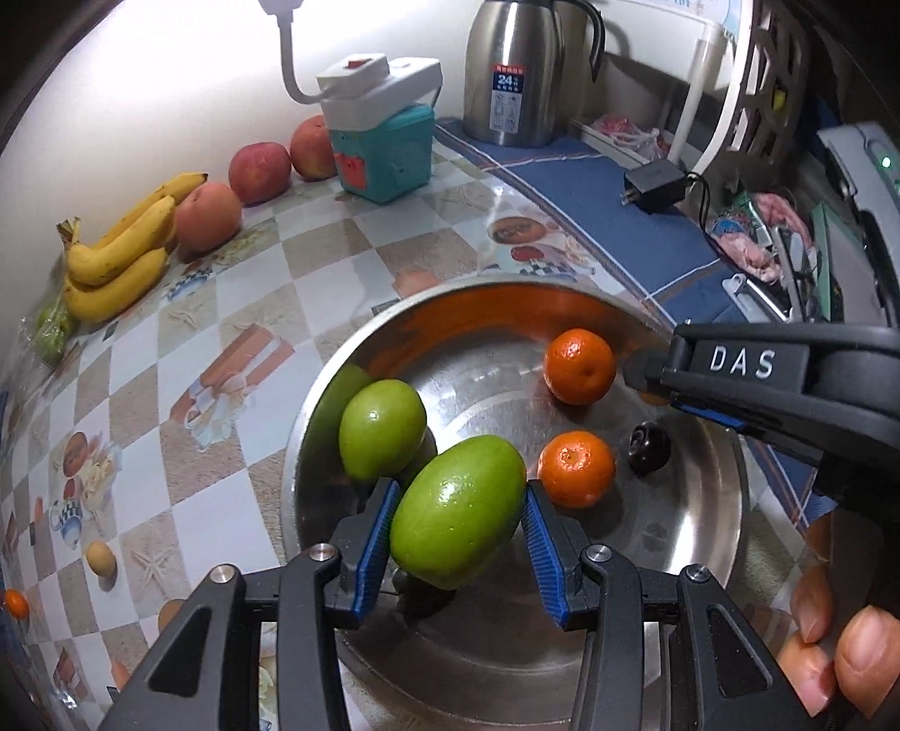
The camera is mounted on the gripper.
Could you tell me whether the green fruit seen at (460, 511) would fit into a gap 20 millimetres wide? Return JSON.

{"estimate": false}

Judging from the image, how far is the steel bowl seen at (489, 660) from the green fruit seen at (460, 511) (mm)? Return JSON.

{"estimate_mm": 98}

